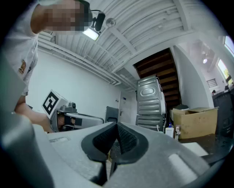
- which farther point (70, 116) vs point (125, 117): Point (125, 117).
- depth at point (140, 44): 1.24 metres.
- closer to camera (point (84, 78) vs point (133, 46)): Point (133, 46).
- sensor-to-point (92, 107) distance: 1.89 metres.
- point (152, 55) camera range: 1.44 metres.
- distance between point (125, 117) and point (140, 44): 3.30 metres.
